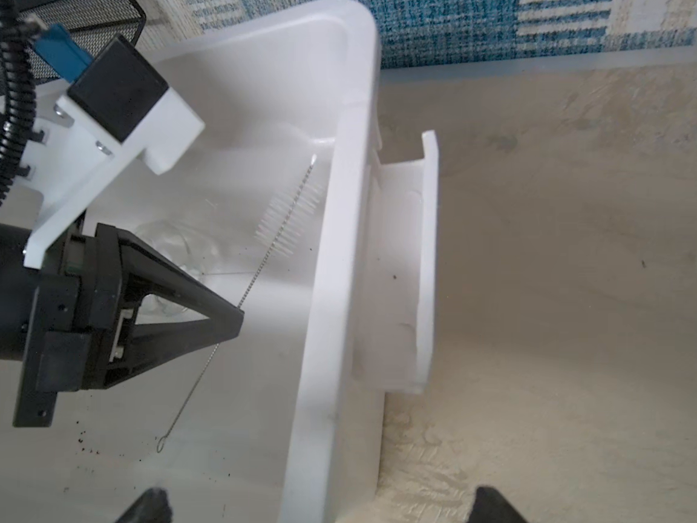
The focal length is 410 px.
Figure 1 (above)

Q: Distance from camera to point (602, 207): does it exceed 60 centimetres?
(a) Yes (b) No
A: (b) No
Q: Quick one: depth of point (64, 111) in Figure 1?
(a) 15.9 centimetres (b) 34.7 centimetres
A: (a) 15.9 centimetres
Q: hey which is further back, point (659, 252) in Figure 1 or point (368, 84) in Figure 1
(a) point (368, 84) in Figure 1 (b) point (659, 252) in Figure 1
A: (b) point (659, 252) in Figure 1
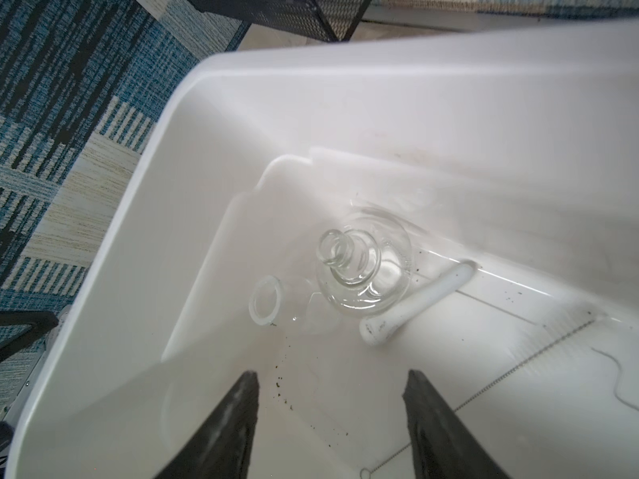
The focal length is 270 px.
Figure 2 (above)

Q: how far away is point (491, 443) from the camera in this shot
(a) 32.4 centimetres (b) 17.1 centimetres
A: (b) 17.1 centimetres
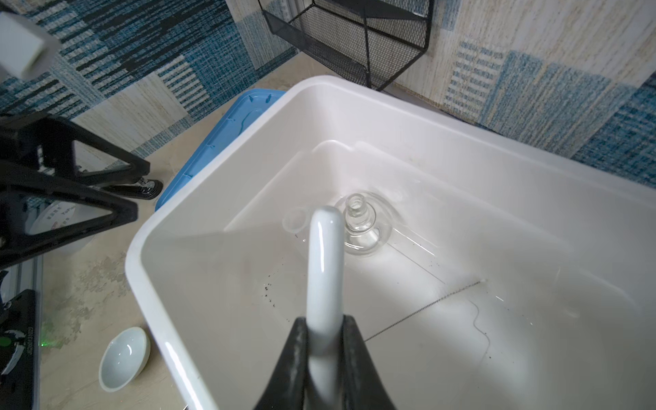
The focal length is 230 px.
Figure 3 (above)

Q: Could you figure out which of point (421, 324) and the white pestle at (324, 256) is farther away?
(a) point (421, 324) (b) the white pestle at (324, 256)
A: (a) point (421, 324)
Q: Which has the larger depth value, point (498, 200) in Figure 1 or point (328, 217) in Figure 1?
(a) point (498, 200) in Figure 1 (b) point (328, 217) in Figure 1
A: (a) point (498, 200) in Figure 1
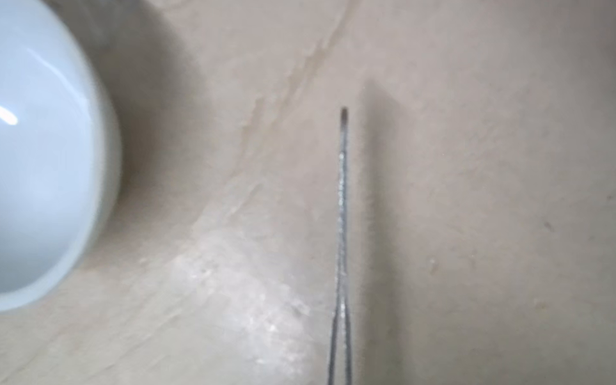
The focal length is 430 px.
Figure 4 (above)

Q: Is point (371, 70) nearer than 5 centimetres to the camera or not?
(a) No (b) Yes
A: (a) No
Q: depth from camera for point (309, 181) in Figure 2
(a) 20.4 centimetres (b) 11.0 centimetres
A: (a) 20.4 centimetres
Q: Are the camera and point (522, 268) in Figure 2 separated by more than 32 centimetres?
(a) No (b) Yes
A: (a) No
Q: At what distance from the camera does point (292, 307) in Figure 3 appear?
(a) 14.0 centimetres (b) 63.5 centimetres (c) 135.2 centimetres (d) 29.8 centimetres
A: (d) 29.8 centimetres
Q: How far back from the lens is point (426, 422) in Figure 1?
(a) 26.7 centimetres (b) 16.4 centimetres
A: (a) 26.7 centimetres
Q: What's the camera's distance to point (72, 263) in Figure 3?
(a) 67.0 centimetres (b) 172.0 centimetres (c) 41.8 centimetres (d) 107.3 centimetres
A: (c) 41.8 centimetres
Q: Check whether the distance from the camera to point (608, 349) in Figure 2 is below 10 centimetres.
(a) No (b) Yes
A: (a) No
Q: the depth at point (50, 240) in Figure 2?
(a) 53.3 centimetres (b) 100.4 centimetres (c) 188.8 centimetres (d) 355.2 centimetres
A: (a) 53.3 centimetres
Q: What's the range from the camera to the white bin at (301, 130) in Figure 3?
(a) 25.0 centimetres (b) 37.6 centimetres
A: (a) 25.0 centimetres
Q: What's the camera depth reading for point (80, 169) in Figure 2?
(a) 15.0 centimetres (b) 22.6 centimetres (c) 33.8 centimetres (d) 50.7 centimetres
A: (d) 50.7 centimetres
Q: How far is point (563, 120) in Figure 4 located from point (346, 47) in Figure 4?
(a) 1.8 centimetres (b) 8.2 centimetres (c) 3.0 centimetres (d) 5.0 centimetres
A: (d) 5.0 centimetres
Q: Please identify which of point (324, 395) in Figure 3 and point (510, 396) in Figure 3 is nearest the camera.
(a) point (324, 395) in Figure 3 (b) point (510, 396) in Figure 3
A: (a) point (324, 395) in Figure 3
